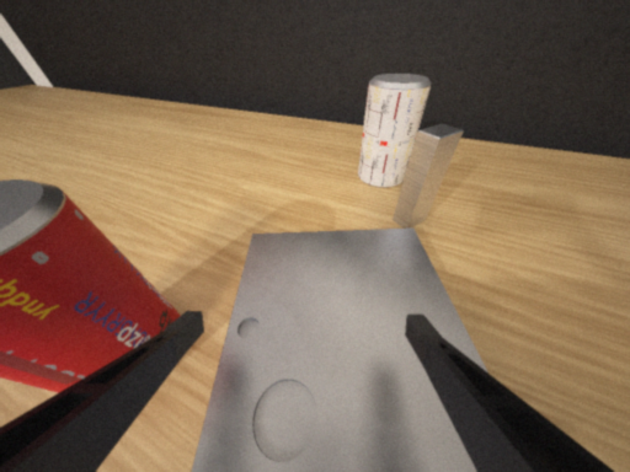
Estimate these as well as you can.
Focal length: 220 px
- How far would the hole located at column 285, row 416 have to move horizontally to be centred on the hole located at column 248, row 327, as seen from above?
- 5.6 centimeters
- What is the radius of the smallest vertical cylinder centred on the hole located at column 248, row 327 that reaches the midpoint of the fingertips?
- 4.3 centimeters
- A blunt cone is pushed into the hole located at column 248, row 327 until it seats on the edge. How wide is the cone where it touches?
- 1.5 centimeters
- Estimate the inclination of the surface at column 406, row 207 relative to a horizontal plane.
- 90 degrees
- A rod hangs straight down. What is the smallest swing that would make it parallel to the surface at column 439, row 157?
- 1 degree
